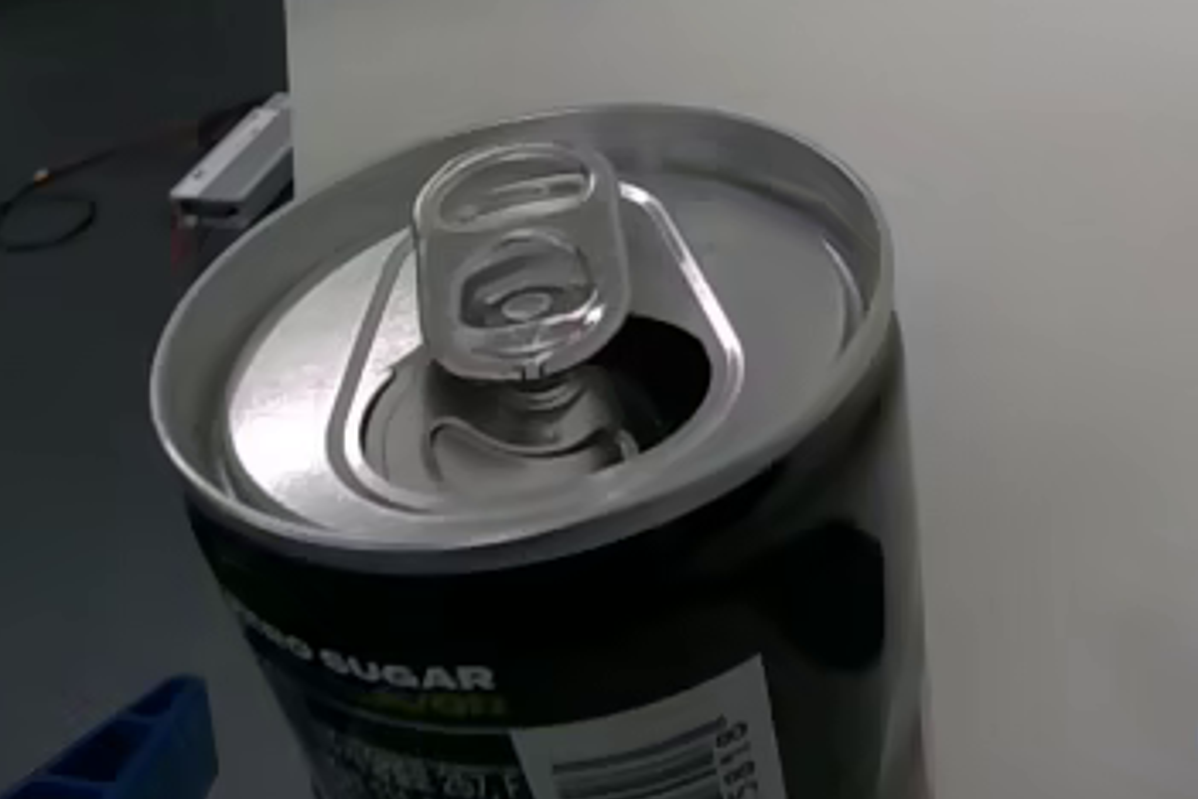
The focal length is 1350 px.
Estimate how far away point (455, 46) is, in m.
0.40
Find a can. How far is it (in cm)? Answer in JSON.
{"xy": [588, 551], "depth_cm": 7.8}
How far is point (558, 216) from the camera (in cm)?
10.2
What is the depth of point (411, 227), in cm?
11.1
